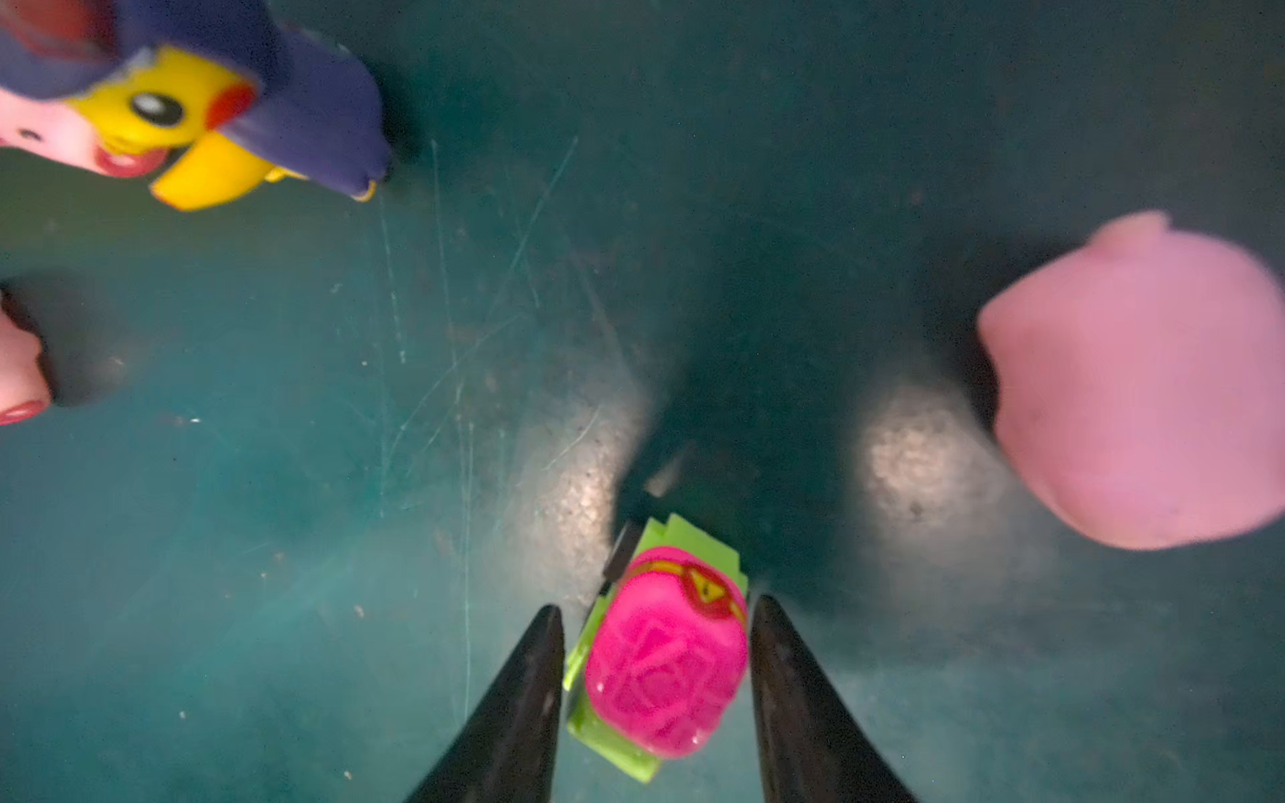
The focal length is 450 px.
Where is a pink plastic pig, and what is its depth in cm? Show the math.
Position in the image: (1135, 341)
Edges: (1117, 219), (1169, 547)
Span in the image = √((1169 - 1117)² + (547 - 219)²) = 332 px
True span ≈ 4.3 cm
Depth = focal length × true span / span in the image = 450 × 4.3 / 332 = 5.8 cm
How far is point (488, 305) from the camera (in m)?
0.106
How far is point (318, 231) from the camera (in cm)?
11.2
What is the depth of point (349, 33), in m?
0.099
